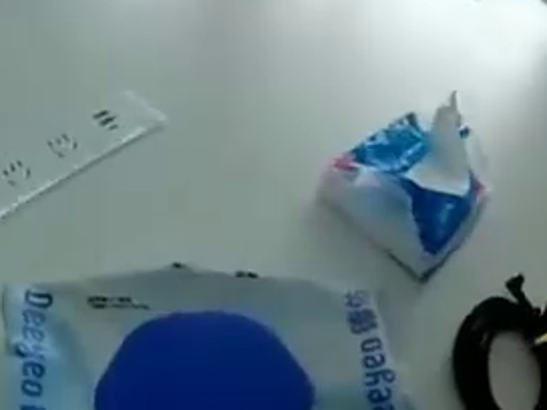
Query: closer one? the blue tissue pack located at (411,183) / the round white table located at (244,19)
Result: the blue tissue pack
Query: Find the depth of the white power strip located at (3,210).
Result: around 26.4 centimeters
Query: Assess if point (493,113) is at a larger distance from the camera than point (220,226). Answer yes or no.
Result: yes
